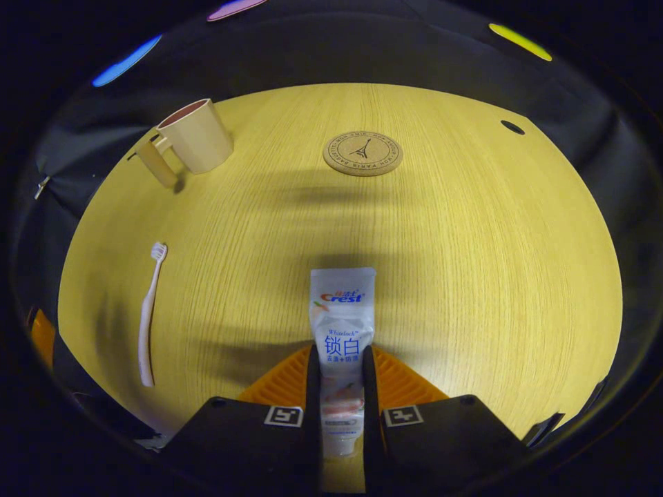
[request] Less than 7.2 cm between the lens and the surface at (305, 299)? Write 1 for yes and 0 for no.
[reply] 0
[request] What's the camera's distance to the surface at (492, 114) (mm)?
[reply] Around 287 mm
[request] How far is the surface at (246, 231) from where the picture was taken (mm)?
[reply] Around 200 mm
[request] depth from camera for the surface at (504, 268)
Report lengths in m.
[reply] Around 0.159 m
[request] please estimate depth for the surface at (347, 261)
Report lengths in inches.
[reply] Around 7.0 in
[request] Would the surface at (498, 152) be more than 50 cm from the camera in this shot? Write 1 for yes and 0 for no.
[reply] 0
